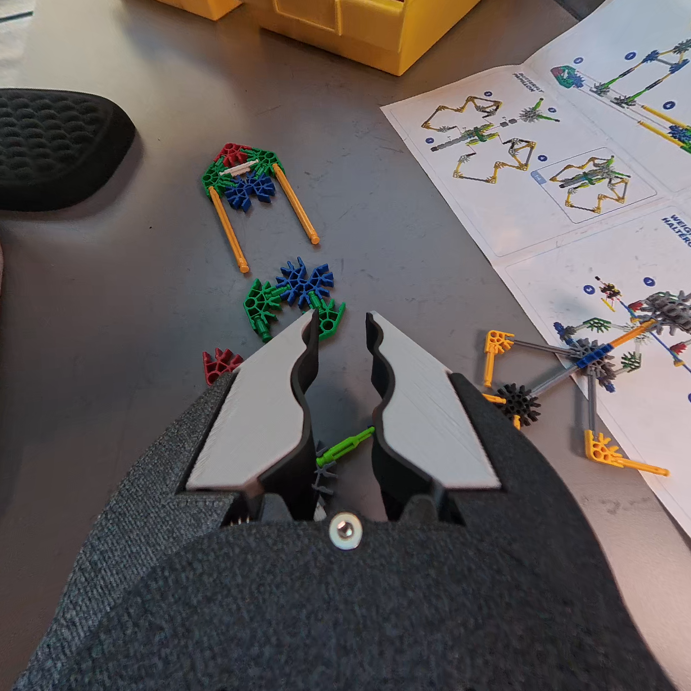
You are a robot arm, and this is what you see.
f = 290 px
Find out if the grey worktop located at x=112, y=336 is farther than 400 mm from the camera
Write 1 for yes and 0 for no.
0
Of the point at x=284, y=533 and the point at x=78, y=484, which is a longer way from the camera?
point at x=78, y=484
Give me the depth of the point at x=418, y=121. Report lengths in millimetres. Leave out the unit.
252
